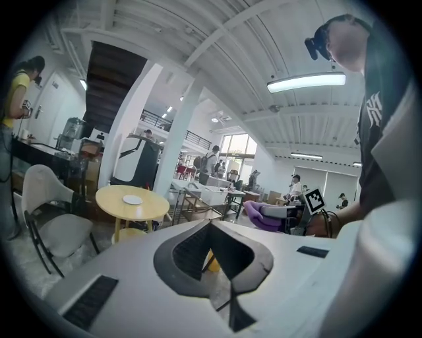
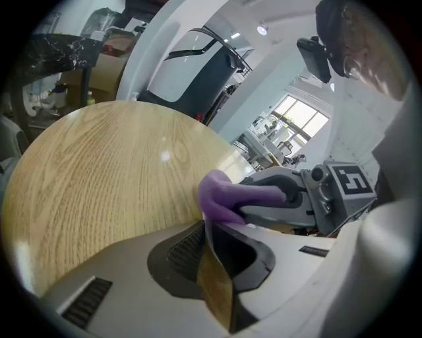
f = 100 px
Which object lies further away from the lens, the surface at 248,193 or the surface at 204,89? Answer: surface at 204,89
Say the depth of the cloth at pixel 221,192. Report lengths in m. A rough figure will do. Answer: 0.1
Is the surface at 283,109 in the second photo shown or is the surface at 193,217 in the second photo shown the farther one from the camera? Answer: surface at 283,109 in the second photo shown
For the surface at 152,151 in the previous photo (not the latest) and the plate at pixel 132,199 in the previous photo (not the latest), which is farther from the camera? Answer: surface at 152,151 in the previous photo (not the latest)
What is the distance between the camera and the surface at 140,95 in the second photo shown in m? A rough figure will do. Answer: 0.8
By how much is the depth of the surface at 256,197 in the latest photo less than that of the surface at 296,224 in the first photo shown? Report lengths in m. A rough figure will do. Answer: 0.1
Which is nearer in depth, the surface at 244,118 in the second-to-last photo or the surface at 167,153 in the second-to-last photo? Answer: surface at 167,153 in the second-to-last photo
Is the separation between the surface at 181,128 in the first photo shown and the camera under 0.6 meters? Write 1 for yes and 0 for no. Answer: 0
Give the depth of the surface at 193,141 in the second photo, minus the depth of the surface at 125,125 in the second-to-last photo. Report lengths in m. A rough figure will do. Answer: -1.2
